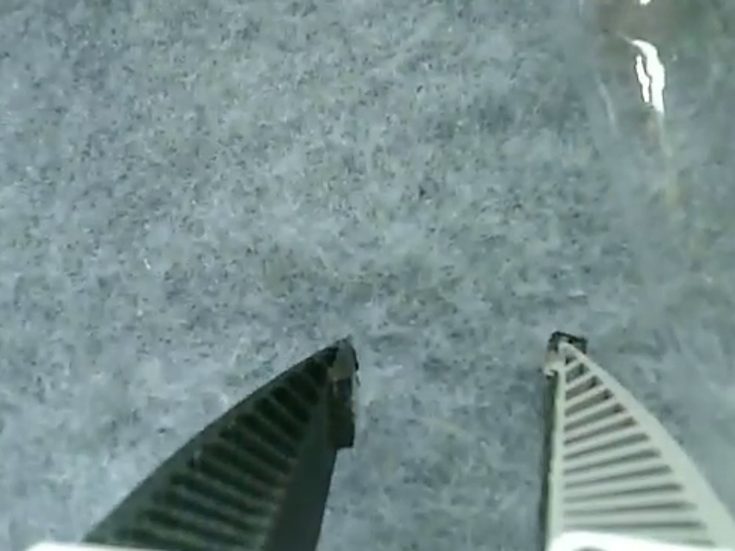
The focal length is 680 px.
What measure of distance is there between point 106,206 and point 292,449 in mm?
82

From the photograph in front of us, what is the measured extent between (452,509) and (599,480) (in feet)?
0.144

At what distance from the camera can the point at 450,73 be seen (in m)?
0.134

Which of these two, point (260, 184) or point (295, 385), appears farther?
point (260, 184)

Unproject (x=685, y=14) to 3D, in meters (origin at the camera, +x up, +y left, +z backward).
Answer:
(0.048, -0.058, -0.123)

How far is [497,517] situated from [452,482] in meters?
0.010

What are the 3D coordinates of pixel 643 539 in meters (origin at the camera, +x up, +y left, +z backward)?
(-0.031, -0.032, -0.080)

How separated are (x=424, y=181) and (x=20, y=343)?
9.9cm

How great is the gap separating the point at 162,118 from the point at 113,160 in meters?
0.015

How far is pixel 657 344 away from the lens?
0.400 ft

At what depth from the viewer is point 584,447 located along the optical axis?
0.099m

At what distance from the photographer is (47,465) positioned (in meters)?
0.153

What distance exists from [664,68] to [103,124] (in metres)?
0.118

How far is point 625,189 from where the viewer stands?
12.5cm

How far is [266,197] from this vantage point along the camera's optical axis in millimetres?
143

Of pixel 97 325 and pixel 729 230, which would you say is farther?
pixel 97 325

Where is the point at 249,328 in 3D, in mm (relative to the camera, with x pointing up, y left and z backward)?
(-11, 25, -142)

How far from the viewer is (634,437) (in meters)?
0.100

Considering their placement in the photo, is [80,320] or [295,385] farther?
[80,320]

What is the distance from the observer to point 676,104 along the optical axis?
0.404ft

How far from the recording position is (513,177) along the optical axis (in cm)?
13.0
